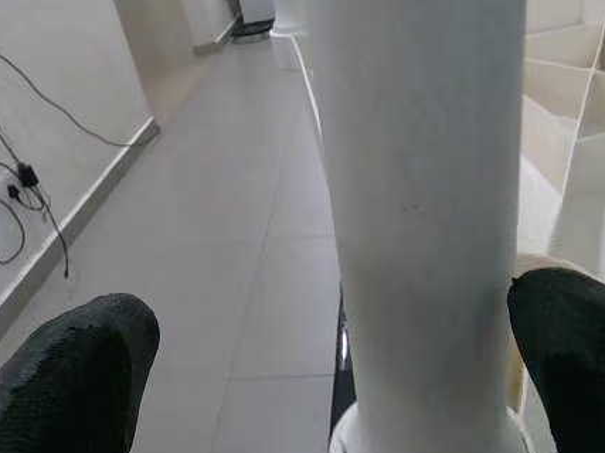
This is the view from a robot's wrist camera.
- true distance the point at [500, 119] to the point at [138, 397] (cm): 7.1
- lens-to-point at [413, 337] distance (cm): 10.5
- the point at [415, 305] distance from lens (cm): 10.1
- which farther the point at [138, 397] vs the point at [17, 180]: point at [17, 180]
- range the point at [397, 218] to the point at [415, 305] (cm): 1.7
- camera range to the point at [500, 119] (cm): 8.9
